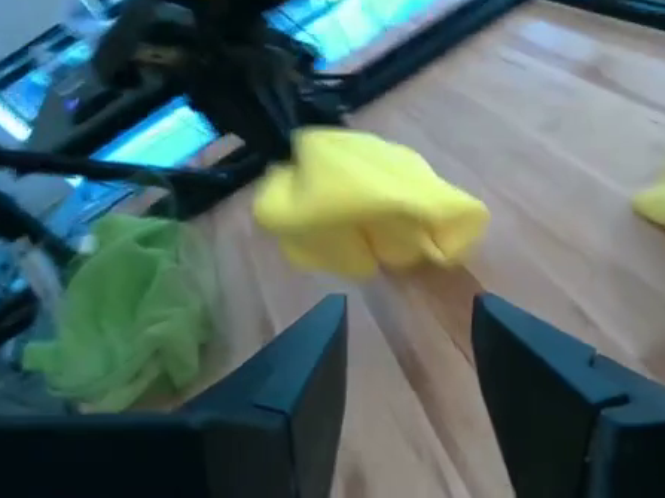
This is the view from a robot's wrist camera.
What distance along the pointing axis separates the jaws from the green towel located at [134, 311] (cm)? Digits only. 28.4
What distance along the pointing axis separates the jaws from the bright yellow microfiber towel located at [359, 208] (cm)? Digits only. 18.1
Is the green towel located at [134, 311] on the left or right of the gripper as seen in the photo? left
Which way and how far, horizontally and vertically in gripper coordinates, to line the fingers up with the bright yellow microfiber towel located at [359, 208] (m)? 0.018 left, 0.034 down
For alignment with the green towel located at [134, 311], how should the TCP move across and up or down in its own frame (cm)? 22.5 left, 16.4 down
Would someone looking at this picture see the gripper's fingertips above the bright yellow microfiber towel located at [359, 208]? no
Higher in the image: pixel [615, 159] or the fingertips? pixel [615, 159]
